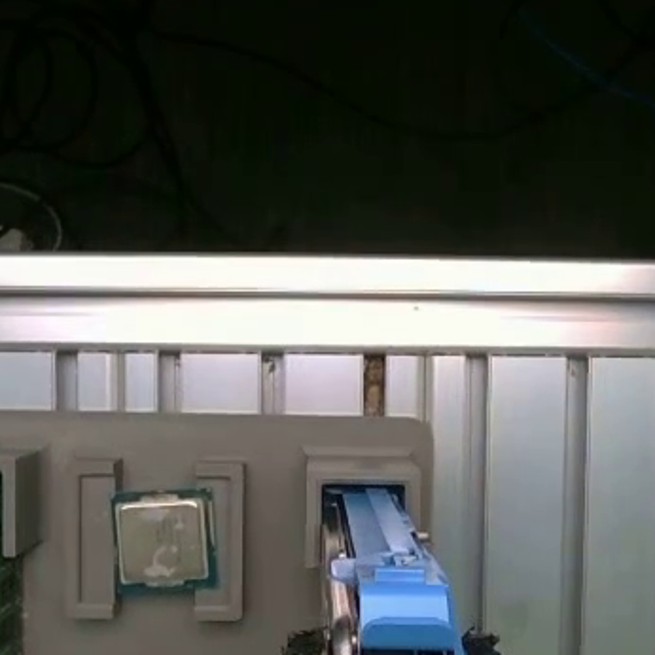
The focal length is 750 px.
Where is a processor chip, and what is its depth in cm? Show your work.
Pixel: (161, 529)
Opposite edges: (161, 493), (166, 588)
Size in pixels = sqrt((166 - 161)^2 + (588 - 493)^2) = 95 px
Physical size: about 3.5 cm
Distance from the camera = focal length * physical size / size in pixels = 750 * 3.5 / 95 = 27.6 cm
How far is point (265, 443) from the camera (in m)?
0.285
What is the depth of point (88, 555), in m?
0.276
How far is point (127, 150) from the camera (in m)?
1.090
